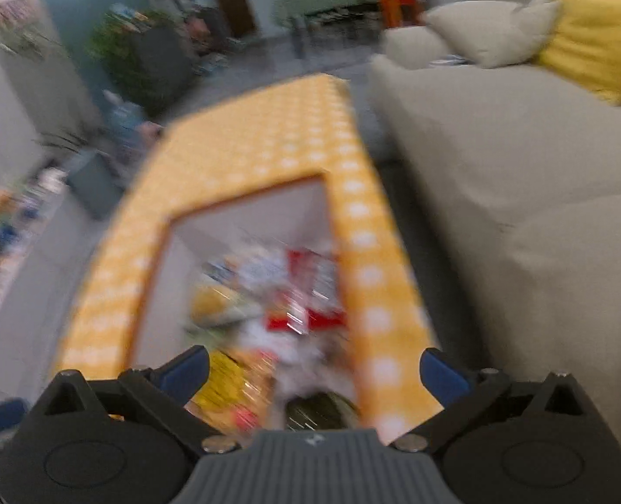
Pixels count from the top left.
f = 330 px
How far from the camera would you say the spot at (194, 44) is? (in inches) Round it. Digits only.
154

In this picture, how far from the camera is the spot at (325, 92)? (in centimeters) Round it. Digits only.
82

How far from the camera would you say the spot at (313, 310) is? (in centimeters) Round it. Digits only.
33

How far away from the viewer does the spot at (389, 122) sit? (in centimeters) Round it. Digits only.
95

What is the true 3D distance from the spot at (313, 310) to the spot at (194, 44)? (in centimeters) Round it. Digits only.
508

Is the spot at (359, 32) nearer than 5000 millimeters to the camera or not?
Yes

